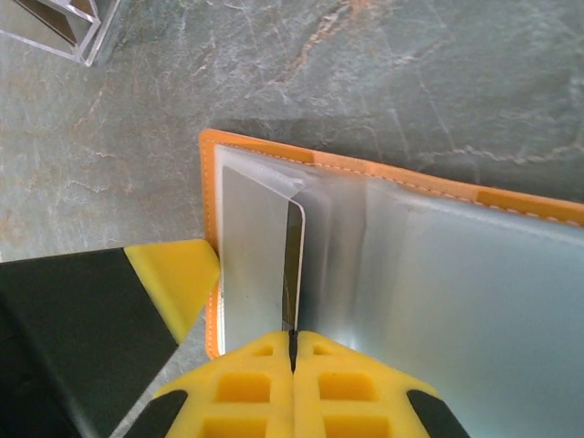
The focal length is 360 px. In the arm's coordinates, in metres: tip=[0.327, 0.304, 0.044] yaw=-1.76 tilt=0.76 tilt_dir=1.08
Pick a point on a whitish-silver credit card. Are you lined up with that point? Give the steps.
Whitish-silver credit card: pixel (260, 246)
Spot straight below the gripper: (320, 334)
Offset right in the picture ~ -0.026 m
Offset up in the picture ~ 0.019 m
Picture right, in the arm's axes = (cos(yaw), sin(yaw)) = (cos(-1.76), sin(-1.76)) = (-0.188, -0.982)
Picture up, in the arm's axes = (-sin(yaw), cos(yaw)) = (0.982, -0.188)
Move = offset right * picture right + offset up * picture up = -0.026 * (-0.188, -0.982) + 0.019 * (0.982, -0.188) = (0.024, 0.022) m
New position = tip + move = (0.327, 0.304) + (0.024, 0.022) = (0.351, 0.326) m
Distance to move = sqrt(0.024**2 + 0.022**2) = 0.033 m
Lined up (within 0.02 m)? 0.033 >= 0.02, so no
